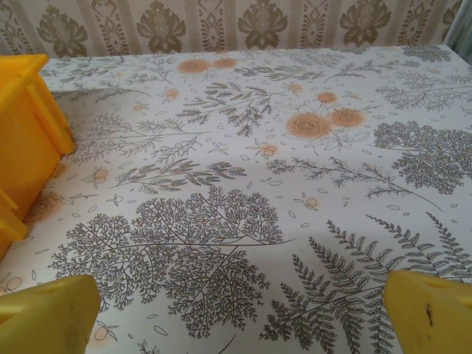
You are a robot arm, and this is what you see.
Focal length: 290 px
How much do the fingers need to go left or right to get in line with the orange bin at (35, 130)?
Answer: 15.6 cm to the left.
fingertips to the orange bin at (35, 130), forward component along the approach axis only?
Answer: 14.5 cm.
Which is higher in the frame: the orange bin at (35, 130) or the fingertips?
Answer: The orange bin at (35, 130).
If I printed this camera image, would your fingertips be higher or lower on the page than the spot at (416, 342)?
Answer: Higher.
